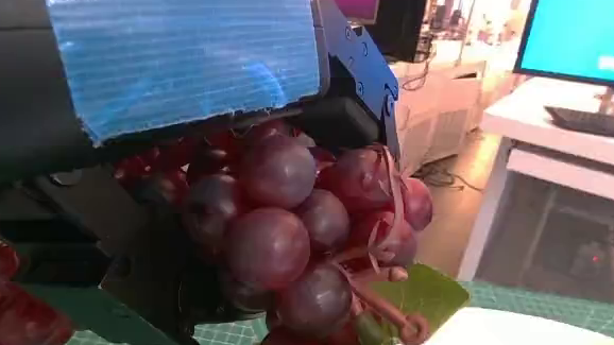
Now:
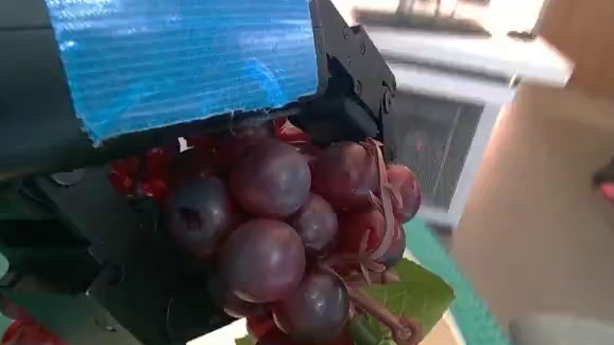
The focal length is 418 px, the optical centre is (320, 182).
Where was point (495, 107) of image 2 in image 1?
out of view
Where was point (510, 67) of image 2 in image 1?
out of view
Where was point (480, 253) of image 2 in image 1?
out of view
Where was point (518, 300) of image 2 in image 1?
out of view
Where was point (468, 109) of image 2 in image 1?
out of view
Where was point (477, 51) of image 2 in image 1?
out of view
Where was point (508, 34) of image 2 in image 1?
out of view
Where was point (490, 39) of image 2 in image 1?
out of view
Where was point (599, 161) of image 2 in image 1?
out of view
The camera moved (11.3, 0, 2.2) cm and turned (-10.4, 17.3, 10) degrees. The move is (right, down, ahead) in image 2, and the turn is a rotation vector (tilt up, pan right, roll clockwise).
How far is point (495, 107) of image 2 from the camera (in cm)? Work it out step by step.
Same point in image 1: out of view, so can't triangulate
Depth ≈ 145.2 cm
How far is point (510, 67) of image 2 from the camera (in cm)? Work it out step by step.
Same point in image 1: out of view, so can't triangulate
Depth ≈ 107.3 cm
